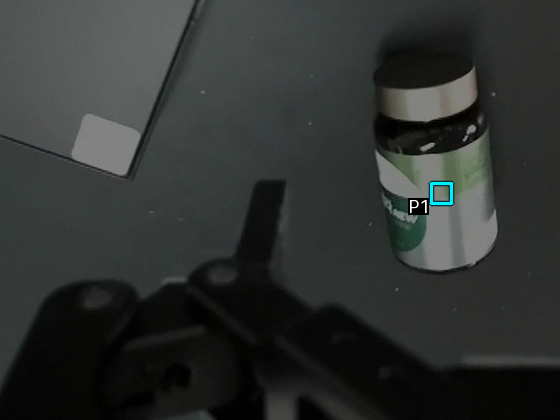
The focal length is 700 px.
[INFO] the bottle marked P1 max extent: 13cm.
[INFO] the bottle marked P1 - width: 6cm.
